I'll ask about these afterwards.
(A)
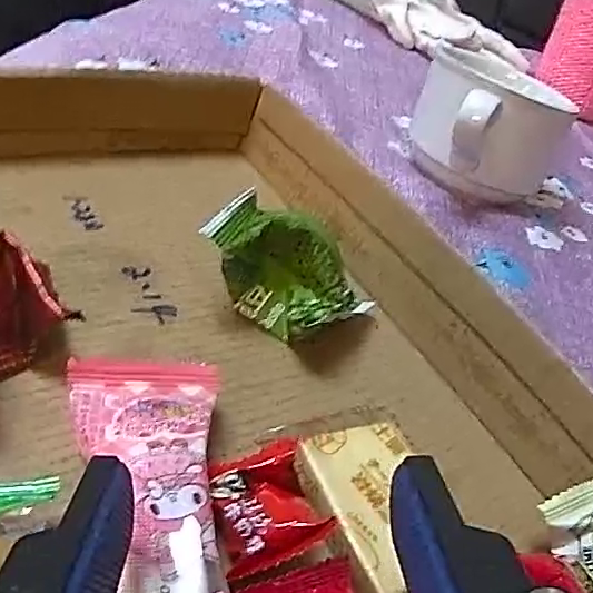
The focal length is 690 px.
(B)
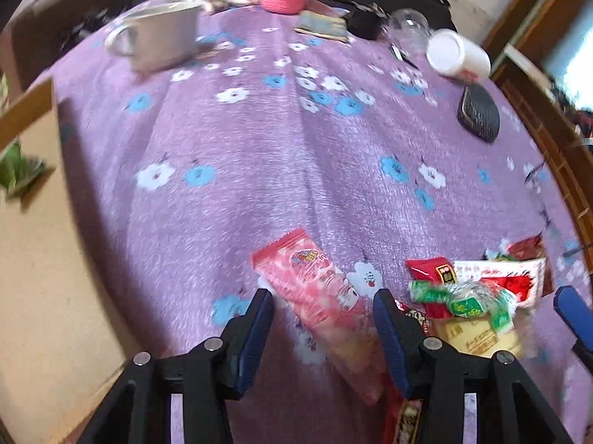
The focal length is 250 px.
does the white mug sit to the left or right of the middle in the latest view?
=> Left.
